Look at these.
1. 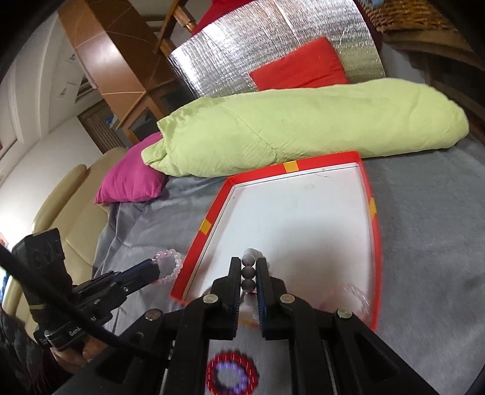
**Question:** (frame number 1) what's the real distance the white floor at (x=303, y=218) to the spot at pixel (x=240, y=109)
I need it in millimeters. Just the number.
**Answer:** 261

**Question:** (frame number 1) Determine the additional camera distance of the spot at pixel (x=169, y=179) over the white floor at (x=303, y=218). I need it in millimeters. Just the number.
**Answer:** 399

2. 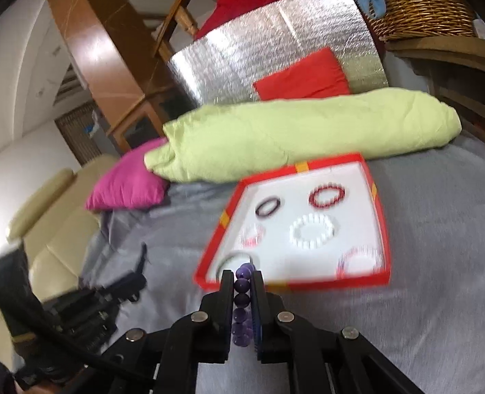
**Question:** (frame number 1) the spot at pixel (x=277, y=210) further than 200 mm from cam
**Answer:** yes

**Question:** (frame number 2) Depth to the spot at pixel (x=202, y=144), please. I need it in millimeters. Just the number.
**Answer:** 529

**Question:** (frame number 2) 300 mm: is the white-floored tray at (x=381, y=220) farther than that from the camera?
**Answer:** no

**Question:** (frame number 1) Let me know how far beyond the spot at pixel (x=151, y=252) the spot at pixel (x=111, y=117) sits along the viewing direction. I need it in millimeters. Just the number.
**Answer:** 2785

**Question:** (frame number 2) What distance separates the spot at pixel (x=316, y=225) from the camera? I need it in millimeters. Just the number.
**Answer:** 295

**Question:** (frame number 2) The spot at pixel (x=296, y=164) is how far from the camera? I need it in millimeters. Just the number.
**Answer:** 424

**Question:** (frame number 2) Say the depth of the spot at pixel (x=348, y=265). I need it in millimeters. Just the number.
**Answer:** 216

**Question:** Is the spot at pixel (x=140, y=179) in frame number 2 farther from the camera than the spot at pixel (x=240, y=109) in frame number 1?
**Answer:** yes

